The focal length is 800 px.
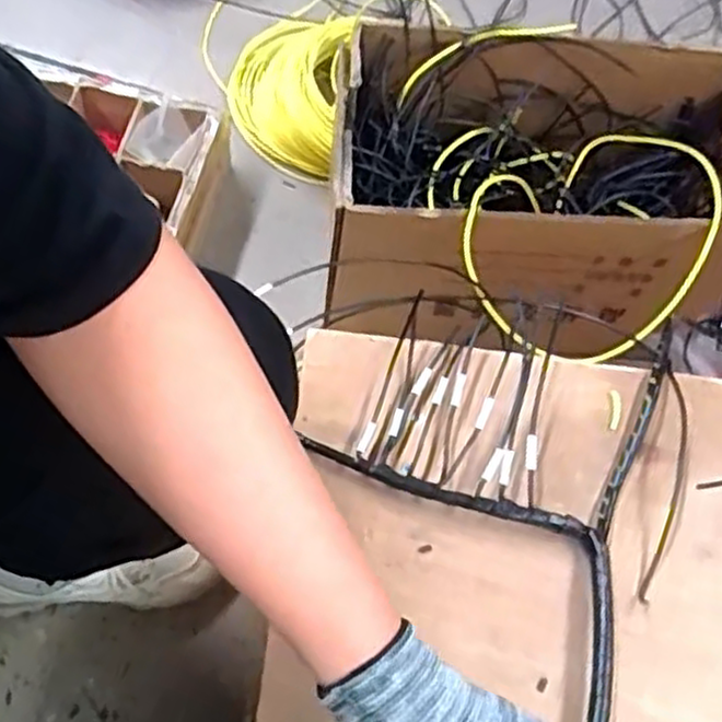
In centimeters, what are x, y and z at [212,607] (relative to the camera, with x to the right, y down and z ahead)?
(-14.5, 24.2, 76.3)

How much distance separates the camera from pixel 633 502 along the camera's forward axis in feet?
1.745

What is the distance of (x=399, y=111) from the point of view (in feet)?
2.612

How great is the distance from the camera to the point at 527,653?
48.4 cm

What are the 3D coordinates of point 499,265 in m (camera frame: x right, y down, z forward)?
(0.122, -0.085, 0.745)

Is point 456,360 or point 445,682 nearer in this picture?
point 445,682

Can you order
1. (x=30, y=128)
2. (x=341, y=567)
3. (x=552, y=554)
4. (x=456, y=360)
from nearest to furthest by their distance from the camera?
(x=30, y=128) < (x=341, y=567) < (x=552, y=554) < (x=456, y=360)

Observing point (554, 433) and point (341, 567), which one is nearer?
point (341, 567)

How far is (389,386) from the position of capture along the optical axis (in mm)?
542

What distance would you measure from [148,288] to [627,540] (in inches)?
13.96

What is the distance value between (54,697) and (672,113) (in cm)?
81.0

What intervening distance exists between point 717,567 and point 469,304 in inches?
10.11

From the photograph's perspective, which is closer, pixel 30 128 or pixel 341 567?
pixel 30 128

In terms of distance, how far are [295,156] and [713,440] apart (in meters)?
0.589

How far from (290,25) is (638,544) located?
2.614 ft

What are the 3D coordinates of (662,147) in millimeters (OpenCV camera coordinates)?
(284, -203, 814)

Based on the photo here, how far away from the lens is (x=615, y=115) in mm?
835

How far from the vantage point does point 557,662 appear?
0.479m

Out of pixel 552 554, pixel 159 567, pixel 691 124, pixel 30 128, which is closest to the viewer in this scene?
pixel 30 128

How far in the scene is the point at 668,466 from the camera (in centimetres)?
55.3

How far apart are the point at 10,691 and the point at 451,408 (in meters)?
0.499

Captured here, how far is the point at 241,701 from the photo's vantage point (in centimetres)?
71.7

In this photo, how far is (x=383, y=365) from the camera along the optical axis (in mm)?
554
